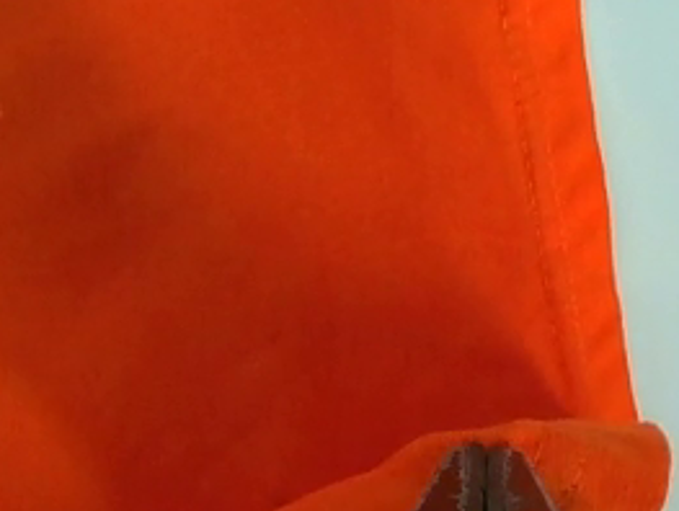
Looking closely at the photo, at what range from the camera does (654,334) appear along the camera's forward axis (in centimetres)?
23.9

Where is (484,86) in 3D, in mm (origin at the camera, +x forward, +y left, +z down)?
(224, -32, -37)

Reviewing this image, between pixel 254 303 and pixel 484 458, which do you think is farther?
pixel 254 303

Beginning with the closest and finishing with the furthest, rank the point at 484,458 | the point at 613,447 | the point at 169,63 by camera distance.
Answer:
the point at 484,458 → the point at 613,447 → the point at 169,63

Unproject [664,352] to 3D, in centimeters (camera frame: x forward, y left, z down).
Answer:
(24.0, -8.0, 2.4)

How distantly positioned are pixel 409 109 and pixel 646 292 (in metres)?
0.072

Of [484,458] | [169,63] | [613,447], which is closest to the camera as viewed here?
[484,458]

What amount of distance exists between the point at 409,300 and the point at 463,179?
30mm

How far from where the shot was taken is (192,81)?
0.724 feet

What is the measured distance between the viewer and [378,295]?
0.748ft

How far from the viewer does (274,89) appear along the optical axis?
0.221 m

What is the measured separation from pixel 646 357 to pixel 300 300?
0.280 ft

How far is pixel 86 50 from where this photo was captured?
0.219m

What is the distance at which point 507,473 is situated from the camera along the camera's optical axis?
125 millimetres

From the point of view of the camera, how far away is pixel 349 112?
0.730ft

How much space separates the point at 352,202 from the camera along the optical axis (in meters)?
0.225

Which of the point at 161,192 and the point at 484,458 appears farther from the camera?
the point at 161,192

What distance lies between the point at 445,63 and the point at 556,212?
0.042 m

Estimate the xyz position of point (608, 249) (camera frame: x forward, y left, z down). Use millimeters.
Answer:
(232, -63, -2)

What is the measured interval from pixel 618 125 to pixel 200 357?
10.9 cm

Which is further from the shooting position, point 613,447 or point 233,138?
point 233,138

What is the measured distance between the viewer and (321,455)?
232 millimetres
